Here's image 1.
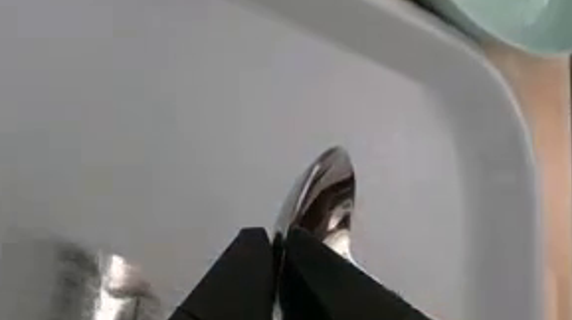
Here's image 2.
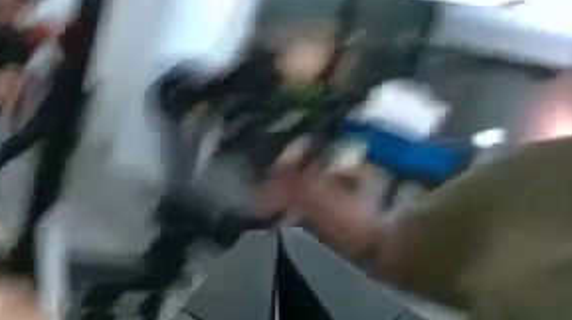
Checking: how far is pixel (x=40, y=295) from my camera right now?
854 mm
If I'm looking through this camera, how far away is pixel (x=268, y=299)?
79 mm
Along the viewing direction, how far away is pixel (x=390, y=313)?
76 mm
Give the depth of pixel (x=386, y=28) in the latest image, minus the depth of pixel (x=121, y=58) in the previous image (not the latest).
4813 mm
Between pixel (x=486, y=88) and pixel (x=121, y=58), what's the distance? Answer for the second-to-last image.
180 mm
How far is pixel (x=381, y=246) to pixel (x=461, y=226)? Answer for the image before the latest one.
60 mm
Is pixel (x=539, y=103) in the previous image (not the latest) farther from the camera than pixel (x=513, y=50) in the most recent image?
no
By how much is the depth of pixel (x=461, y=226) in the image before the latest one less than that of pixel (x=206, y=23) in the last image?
4452 mm
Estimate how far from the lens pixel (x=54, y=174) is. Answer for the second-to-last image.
184 mm
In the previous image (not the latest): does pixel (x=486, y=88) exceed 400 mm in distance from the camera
no
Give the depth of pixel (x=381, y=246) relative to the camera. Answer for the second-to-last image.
272 mm
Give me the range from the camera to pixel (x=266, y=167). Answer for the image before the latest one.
237 mm
